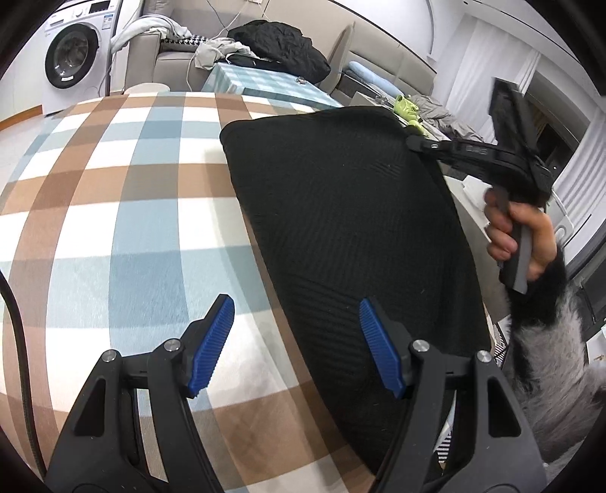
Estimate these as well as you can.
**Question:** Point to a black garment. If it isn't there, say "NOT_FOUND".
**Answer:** 341,220

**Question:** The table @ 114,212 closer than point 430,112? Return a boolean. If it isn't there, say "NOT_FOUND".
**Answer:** true

